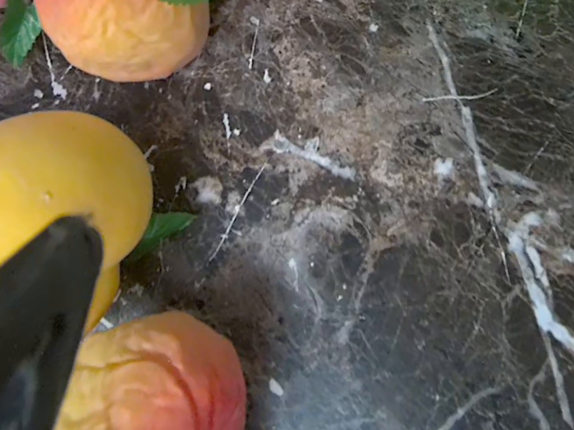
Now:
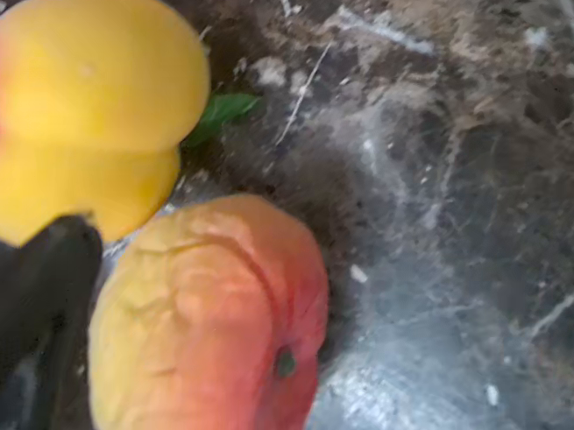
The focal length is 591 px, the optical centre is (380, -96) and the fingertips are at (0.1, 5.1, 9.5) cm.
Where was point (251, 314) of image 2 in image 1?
[176, 427]
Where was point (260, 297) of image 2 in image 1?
[185, 411]
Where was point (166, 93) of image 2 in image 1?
[114, 215]
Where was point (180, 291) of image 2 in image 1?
[113, 405]
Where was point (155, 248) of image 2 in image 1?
[93, 364]
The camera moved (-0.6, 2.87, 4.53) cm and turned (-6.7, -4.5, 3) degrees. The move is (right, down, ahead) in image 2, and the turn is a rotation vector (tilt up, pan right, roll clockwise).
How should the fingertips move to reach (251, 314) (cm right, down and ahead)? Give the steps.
In image 1: (176, 427)
Lens distortion: small, but non-square pixels can throw off triangulation
Depth: about 16.7 cm
Right of the camera: about -3.7 cm
Down from the camera: about 10.8 cm
From the fingertips = (right, down, depth) - fingertips = (-3.7, 10.8, 16.7) - (0.1, 5.1, 9.5) = (-3.8, 5.7, 7.2) cm
Would the fingertips close on that exact spot? no
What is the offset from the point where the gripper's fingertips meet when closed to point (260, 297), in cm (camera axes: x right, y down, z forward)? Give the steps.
In image 1: (185, 411)
Lens distortion: small, but non-square pixels can throw off triangulation
Depth: about 16.9 cm
Right of the camera: about -3.5 cm
Down from the camera: about 10.5 cm
From the fingertips = (right, down, depth) - fingertips = (-3.5, 10.5, 16.9) - (0.1, 5.1, 9.5) = (-3.6, 5.4, 7.4) cm
Would the fingertips close on that exact spot? no
